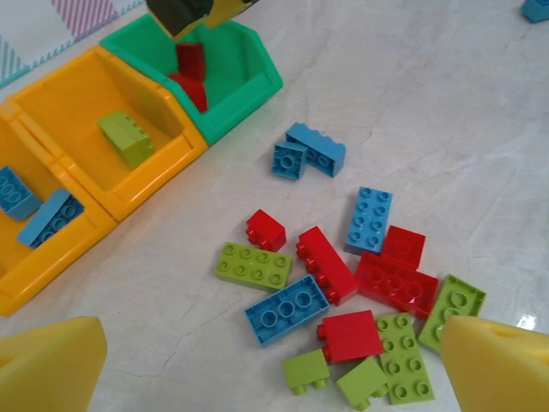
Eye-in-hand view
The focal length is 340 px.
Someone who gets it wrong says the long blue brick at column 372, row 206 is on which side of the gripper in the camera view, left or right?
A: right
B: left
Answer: B
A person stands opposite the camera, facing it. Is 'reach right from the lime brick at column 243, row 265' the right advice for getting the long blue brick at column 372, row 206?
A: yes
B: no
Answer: B
